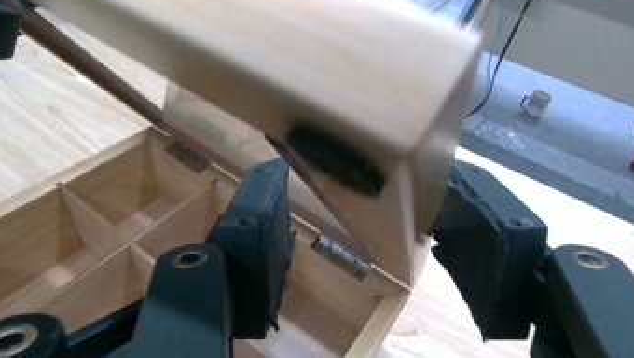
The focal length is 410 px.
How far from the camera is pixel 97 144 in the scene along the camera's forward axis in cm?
40.2

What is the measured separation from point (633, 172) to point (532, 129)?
0.431 metres

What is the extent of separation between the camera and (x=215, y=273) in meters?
0.064

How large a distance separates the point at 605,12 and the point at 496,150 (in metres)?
0.592

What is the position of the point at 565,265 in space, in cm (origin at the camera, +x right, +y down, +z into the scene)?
(4.0, 1.4, 6.4)

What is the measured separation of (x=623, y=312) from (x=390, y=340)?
0.261 meters

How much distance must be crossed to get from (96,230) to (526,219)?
26.7 cm

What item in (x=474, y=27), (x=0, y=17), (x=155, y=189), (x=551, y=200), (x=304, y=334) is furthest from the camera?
(x=474, y=27)

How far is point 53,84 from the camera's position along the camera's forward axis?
1.521 feet

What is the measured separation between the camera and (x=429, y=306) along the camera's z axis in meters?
0.320

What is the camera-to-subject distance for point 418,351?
0.293m

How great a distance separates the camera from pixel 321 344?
283 millimetres

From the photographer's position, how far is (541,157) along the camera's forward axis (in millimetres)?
1623

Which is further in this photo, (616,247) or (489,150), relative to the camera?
(489,150)

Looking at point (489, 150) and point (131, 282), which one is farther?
point (489, 150)

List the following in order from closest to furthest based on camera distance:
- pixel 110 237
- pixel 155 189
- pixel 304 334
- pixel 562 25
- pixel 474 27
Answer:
pixel 110 237 < pixel 304 334 < pixel 155 189 < pixel 562 25 < pixel 474 27

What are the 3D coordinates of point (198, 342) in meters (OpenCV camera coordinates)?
(-0.015, 0.020, 0.052)

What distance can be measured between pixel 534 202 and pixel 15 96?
1.857 feet

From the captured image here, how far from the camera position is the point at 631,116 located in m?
1.991

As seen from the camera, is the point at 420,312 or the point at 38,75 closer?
the point at 420,312

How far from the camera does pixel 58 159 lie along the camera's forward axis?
383 millimetres

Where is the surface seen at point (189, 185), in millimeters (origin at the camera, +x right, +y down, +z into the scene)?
(-96, 5, 308)
